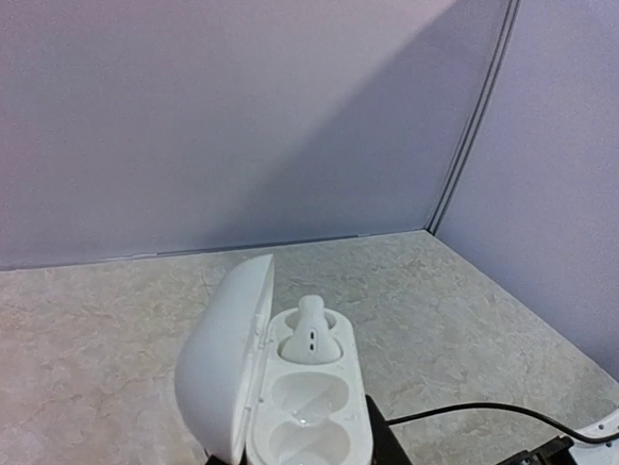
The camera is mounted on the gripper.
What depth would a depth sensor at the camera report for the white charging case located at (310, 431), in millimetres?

64 millimeters

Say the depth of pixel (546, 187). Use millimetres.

769 millimeters

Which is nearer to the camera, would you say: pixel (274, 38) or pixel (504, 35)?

pixel (274, 38)

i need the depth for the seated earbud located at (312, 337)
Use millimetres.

86 millimeters

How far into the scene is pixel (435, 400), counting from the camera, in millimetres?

461 millimeters

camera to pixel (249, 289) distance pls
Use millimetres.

83 millimeters

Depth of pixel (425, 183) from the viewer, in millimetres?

940 millimeters

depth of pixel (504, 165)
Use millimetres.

863 millimeters

